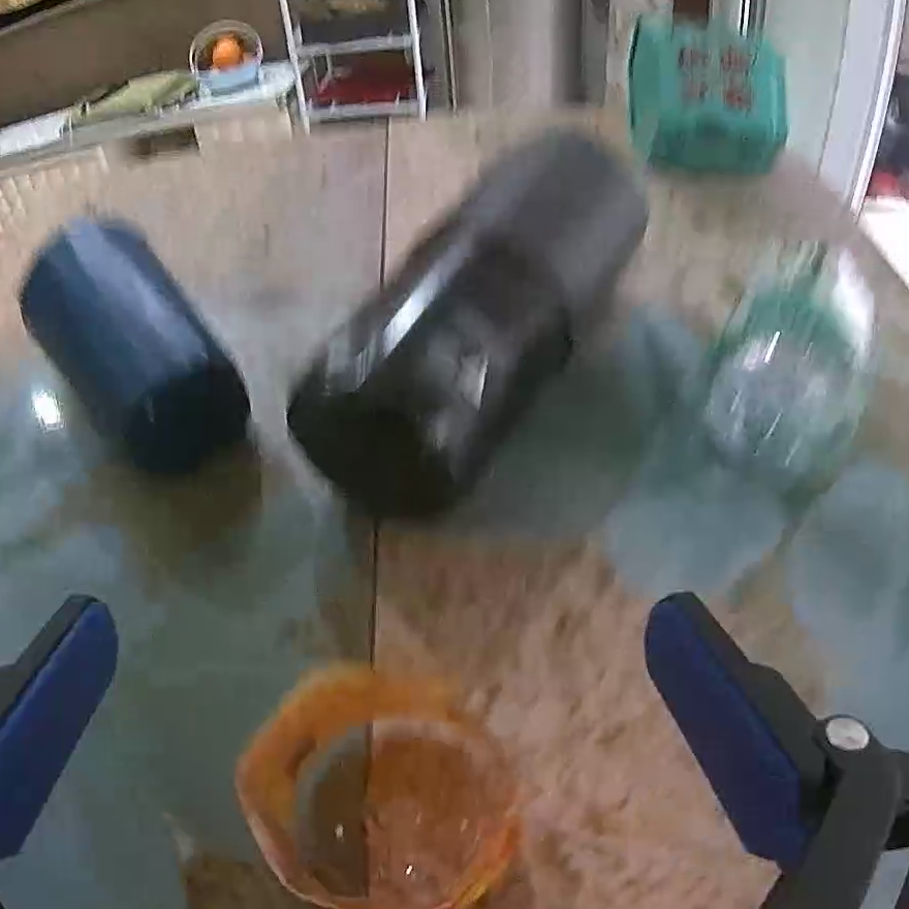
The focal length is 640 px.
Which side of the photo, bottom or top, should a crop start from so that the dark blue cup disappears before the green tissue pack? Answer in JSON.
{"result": "bottom"}

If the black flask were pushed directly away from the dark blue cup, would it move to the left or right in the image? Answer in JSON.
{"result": "right"}

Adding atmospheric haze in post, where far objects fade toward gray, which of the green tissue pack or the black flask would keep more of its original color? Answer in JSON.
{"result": "the black flask"}

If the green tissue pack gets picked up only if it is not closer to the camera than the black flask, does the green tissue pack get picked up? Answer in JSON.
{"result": "yes"}

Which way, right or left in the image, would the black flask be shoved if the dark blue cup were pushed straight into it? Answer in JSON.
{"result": "right"}

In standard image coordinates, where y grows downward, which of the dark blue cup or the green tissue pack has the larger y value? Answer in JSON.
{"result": "the dark blue cup"}

